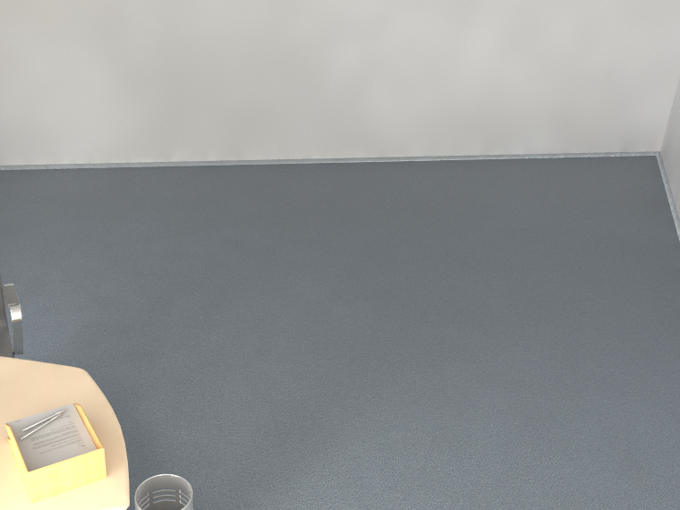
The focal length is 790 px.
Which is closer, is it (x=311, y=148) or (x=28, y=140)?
(x=28, y=140)

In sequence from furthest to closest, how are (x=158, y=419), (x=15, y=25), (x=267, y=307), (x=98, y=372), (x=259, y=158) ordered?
(x=259, y=158), (x=15, y=25), (x=267, y=307), (x=98, y=372), (x=158, y=419)

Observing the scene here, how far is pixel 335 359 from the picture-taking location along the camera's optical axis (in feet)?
14.1

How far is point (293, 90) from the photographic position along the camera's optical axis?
21.5ft

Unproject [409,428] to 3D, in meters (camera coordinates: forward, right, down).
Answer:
(3.84, 0.33, 0.83)

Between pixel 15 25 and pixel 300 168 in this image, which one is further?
pixel 300 168

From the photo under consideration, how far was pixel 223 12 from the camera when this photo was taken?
6123 millimetres

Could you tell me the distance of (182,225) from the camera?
5618 millimetres

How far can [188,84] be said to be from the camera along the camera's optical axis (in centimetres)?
633

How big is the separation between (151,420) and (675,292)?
11.3ft

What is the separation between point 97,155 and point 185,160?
0.72 metres

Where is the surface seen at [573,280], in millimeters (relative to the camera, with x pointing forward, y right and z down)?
(5274, 1523, 166)

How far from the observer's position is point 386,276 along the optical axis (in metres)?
5.16

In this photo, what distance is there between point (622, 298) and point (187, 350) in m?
2.74

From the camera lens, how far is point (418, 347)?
4.45 meters

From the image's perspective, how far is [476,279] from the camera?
5.19 meters

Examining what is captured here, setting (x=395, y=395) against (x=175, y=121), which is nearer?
(x=395, y=395)

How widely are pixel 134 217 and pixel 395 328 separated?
2208 millimetres

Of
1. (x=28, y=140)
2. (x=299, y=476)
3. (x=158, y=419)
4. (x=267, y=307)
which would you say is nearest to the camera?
(x=299, y=476)

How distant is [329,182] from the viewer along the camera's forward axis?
650 centimetres

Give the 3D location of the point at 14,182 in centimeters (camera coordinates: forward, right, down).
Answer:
(608, -255, -56)

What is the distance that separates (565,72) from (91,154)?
4114 millimetres

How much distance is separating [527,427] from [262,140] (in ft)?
12.0
